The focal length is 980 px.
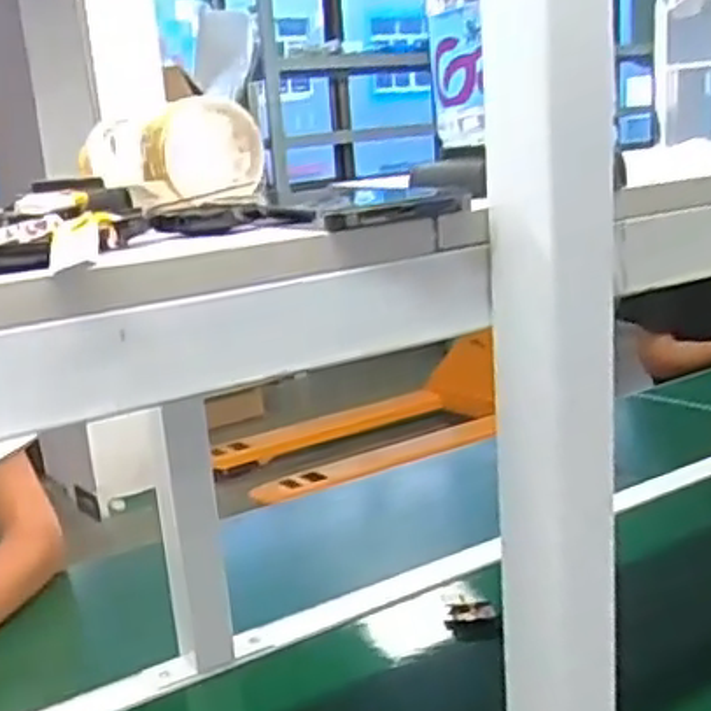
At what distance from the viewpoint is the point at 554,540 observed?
18.00 inches

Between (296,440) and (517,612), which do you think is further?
(296,440)

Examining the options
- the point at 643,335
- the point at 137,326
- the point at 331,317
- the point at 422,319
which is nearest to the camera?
the point at 137,326

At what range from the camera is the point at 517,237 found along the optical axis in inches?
17.41

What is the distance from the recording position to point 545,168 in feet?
1.383

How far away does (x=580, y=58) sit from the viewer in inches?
16.26

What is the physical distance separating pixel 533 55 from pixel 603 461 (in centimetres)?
18.3

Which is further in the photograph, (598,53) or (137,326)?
(598,53)

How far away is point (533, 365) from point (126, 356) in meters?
0.186

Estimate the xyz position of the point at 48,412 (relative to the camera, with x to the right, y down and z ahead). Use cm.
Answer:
(-11.0, 2.0, 34.7)

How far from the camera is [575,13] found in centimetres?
41.0

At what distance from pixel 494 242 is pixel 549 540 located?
141 mm

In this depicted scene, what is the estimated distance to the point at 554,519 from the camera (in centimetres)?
45.6

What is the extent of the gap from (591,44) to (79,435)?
8.563ft

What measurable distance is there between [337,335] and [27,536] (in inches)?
28.83

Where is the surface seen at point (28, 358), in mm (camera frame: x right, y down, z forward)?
(-115, 1, 341)

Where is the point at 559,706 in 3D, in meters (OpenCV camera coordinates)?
(0.102, 0.176, 0.483)

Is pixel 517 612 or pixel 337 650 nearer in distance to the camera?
pixel 517 612

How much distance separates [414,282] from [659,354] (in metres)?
1.491

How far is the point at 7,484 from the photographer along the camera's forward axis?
1050mm

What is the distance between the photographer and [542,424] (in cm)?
45.0

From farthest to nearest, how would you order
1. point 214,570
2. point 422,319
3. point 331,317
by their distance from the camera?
point 214,570, point 422,319, point 331,317

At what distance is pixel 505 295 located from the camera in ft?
1.490
